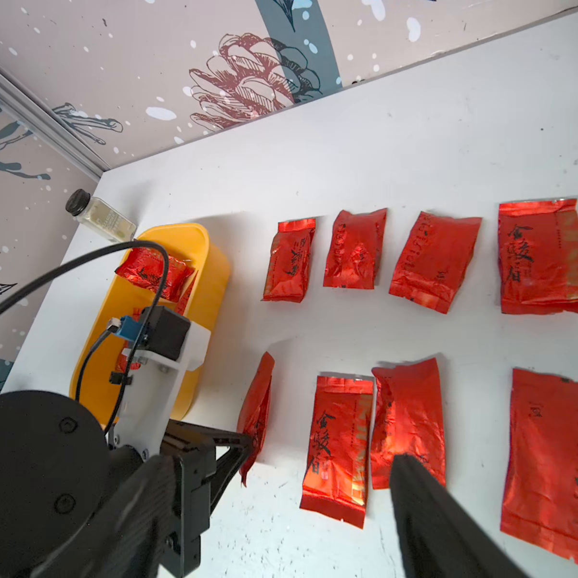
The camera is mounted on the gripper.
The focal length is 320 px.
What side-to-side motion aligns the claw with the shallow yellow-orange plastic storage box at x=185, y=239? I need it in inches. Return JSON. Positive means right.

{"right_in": -5.2}

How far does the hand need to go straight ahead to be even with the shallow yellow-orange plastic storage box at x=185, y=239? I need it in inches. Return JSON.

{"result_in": 14.5}

